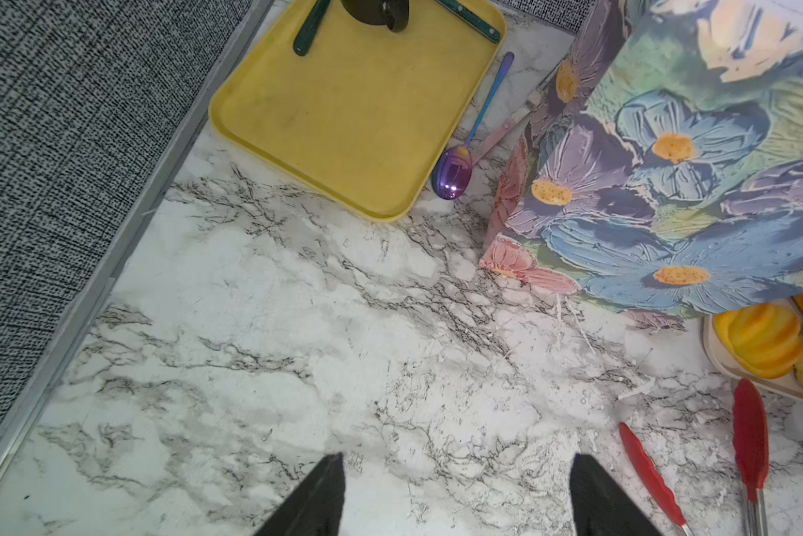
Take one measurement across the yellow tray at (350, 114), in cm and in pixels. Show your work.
Physical span ~ 21.9 cm
Opposite edges: (268, 32), (449, 136)
Span in the image = sqrt((449 - 268)**2 + (136 - 32)**2) = 209 px
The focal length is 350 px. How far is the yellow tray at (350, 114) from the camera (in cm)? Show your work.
Distance = focal length * physical span / span in the image = 350 * 21.9 / 209 = 36.7 cm
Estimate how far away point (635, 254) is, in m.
0.250
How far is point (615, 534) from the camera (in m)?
0.069
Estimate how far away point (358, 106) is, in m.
0.376
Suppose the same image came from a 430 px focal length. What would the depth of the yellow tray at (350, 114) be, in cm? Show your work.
Distance = focal length * physical span / span in the image = 430 * 21.9 / 209 = 45.1 cm
